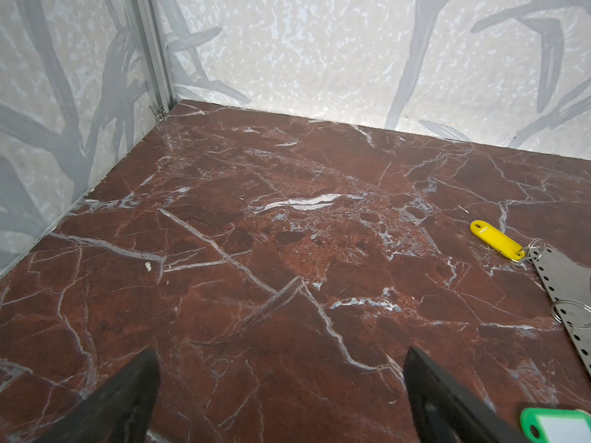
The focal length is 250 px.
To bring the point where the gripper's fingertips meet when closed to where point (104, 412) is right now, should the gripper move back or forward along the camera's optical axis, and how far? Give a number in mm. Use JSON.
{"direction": "back", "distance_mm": 30}

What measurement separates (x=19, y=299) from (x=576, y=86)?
675mm

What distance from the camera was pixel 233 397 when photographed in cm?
14.7

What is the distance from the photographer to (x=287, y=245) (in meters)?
0.227

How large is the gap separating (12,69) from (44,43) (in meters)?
0.045

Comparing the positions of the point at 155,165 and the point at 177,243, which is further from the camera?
the point at 155,165

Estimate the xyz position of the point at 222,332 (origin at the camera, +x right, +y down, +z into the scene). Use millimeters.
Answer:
(-51, 72, 170)

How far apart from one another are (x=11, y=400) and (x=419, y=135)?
1.621 ft

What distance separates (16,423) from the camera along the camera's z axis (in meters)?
0.125

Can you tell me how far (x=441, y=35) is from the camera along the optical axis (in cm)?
35.2

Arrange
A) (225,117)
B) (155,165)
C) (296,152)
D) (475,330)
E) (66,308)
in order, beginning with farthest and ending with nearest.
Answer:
(225,117) > (296,152) > (155,165) > (475,330) > (66,308)

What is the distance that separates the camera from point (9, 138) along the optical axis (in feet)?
0.709

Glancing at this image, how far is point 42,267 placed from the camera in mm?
183

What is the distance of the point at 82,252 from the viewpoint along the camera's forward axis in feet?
0.645

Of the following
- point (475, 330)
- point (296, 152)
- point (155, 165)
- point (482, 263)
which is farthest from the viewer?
point (296, 152)

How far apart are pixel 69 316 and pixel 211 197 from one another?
144mm

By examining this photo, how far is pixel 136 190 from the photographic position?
24.9 cm

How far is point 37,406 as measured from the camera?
13.1 centimetres

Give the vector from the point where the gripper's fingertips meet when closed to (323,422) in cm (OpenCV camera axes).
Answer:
(2.2, 5.9, 5.2)

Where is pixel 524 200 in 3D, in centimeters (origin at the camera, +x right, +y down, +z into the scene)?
(27.4, -2.4, 31.6)

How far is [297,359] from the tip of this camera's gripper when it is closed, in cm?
8.1

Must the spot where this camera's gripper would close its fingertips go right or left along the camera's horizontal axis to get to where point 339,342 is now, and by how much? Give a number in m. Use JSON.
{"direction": "right", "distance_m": 0.037}

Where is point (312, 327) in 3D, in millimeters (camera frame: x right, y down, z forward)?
(12, 72, 181)

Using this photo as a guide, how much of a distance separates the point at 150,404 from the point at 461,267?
0.827 ft

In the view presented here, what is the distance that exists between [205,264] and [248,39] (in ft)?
1.092

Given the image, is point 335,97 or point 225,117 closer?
point 225,117

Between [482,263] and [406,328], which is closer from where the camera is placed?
[406,328]
